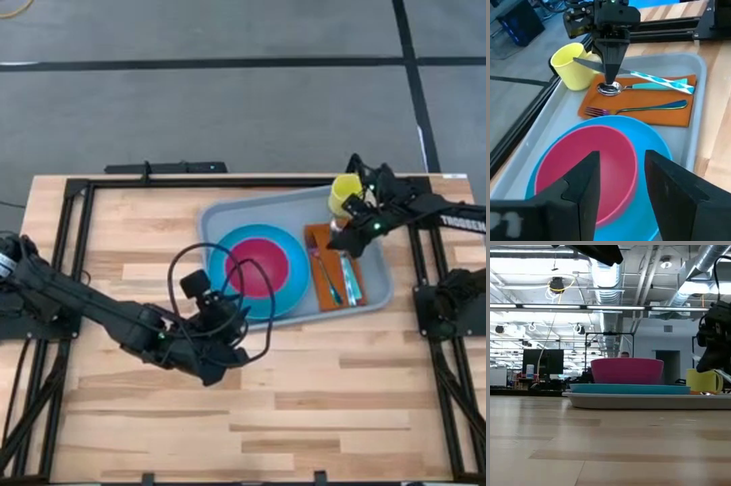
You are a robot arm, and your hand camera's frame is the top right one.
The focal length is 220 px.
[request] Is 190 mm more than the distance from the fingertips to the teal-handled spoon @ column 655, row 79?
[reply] No.
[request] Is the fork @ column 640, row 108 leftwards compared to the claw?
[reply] No.
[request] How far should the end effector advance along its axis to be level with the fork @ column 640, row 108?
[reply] 31.3 cm.
